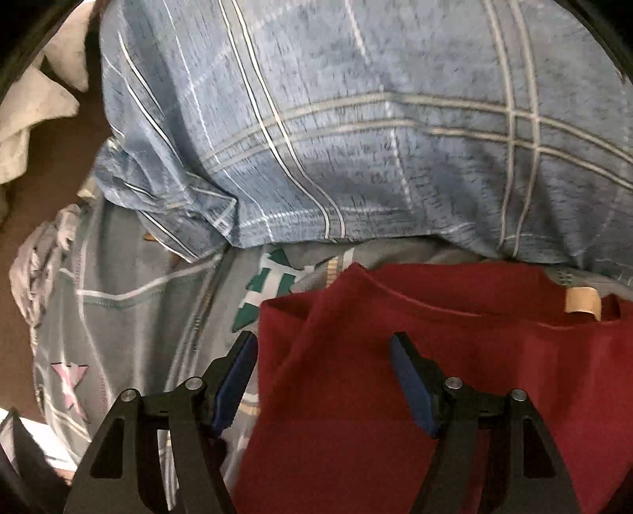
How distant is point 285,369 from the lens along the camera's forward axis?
122 millimetres

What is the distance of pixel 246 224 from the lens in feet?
0.820

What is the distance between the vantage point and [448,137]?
3.89 inches

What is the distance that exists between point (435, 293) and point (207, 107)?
8.66 inches

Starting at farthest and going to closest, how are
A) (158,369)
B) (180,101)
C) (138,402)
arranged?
(158,369) → (180,101) → (138,402)

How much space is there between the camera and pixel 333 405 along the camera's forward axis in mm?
106

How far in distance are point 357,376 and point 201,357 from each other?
173 mm

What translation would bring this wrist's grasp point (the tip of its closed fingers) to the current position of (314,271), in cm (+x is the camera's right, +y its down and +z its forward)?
(-0.7, -3.4, 6.6)

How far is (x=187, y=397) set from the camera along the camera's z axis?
63mm

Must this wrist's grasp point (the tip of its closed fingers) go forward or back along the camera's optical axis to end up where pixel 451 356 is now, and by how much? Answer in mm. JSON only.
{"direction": "back", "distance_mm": 24}

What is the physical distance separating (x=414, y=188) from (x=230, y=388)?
13.6cm

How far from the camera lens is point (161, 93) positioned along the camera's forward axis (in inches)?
5.69

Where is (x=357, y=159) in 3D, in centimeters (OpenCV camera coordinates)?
(2.1, -6.4, 13.2)

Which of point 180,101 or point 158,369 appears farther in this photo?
point 158,369

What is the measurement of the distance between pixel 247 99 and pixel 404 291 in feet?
0.538

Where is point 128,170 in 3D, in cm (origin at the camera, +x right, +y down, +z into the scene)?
(-23.0, -11.7, 20.5)

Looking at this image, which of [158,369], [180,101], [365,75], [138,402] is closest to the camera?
[138,402]

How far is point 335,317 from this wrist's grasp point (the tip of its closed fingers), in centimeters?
1.3

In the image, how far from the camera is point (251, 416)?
0.147m

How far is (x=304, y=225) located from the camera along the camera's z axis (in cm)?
21.8

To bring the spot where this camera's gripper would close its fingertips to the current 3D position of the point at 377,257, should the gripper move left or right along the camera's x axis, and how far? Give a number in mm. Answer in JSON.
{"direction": "right", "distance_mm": 39}

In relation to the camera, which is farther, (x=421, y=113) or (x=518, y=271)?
(x=518, y=271)

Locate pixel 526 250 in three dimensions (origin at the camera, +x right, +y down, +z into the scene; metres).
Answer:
(0.144, -0.013, 0.127)

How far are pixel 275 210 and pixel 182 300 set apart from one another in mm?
138

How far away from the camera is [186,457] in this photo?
40mm

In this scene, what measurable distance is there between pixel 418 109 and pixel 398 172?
0.039 meters

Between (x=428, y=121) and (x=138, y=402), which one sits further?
(x=428, y=121)
